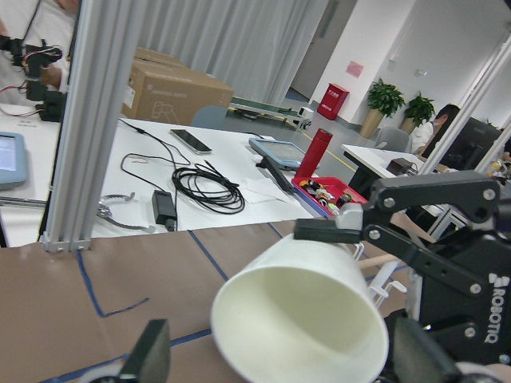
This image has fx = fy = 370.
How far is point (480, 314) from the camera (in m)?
0.21
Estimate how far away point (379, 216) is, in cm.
21.0
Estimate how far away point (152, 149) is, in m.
1.20
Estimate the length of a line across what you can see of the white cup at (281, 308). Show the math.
Real size ≈ 8.2 cm
Endpoints: (212, 308), (375, 308)
Apparent size = 375 - 212 = 163 px
